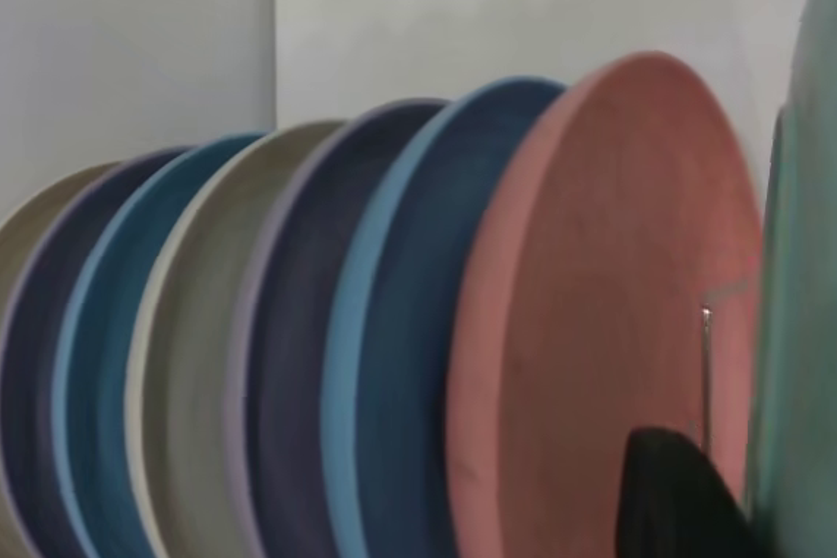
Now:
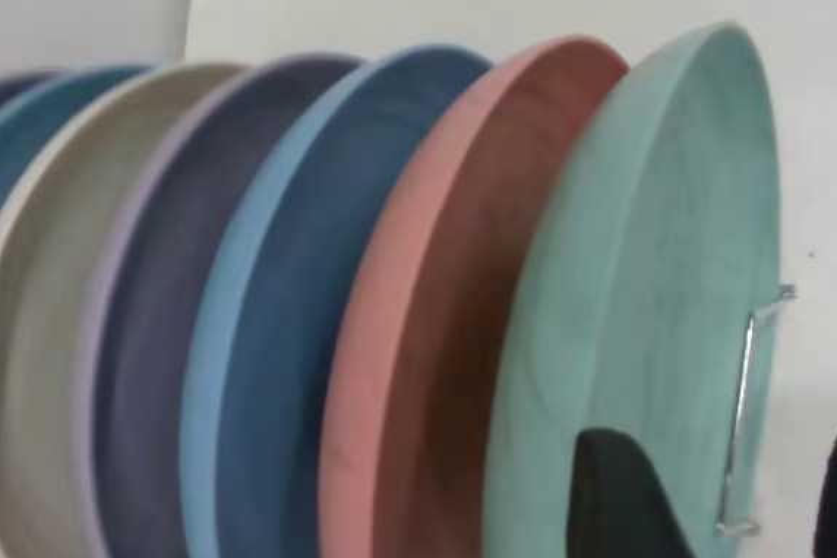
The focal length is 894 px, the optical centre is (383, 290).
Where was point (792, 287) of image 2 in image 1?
out of view
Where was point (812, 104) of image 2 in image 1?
out of view
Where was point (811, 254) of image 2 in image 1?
out of view
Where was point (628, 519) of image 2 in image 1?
on the gripper
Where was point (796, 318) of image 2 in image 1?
out of view
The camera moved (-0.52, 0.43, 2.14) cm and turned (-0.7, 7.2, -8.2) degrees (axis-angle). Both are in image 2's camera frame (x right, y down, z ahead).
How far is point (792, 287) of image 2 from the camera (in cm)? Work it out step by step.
Same point in image 1: out of view, so can't triangulate
Depth ~ 32.4 cm
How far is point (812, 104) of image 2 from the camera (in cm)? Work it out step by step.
Same point in image 1: out of view, so can't triangulate
Depth ~ 32.7 cm
